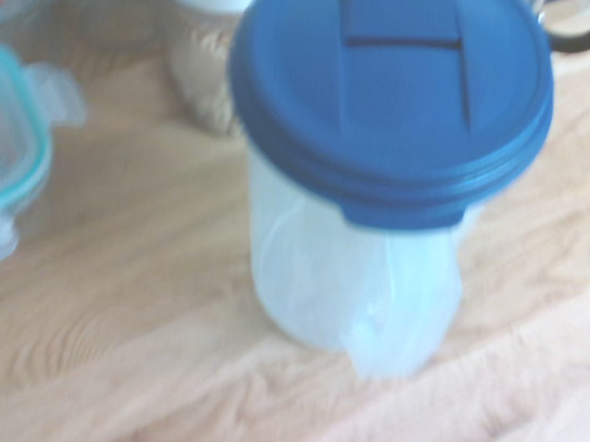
depth from camera for the pitcher at (x=368, y=276)
Give it in mm.
326
Estimate depth: pixel (x=228, y=259). Give it in mm.
447
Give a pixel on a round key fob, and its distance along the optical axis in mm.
can't see any round key fob
